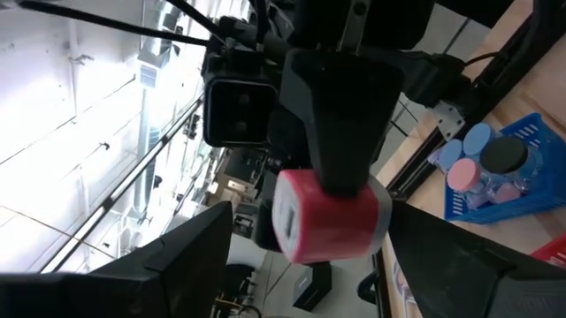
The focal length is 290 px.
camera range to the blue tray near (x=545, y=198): 316 mm
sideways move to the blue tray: 278 mm to the right
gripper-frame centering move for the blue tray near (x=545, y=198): 278 mm to the right, then 91 mm down
